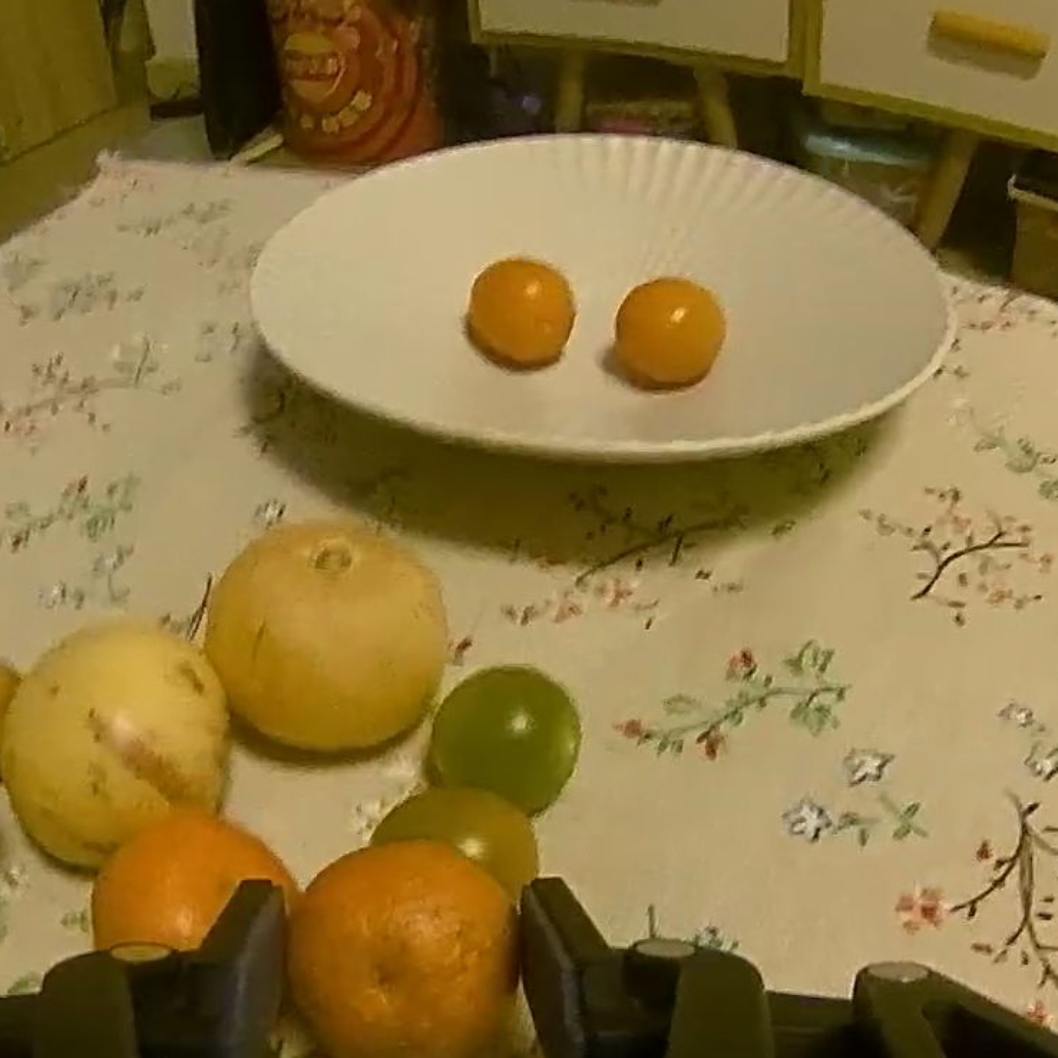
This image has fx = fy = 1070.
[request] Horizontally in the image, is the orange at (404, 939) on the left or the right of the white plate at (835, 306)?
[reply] Left
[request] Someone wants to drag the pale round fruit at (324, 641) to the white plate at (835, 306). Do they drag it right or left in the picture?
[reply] Right
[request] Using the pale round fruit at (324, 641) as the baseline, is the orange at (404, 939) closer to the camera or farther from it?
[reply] Closer
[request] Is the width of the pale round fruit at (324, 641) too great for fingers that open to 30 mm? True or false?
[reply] True
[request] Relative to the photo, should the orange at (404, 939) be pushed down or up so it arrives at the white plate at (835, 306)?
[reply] Up
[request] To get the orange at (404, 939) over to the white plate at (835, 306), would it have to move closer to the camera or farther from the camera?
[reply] Farther
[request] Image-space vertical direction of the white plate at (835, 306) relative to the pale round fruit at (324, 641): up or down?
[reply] Up
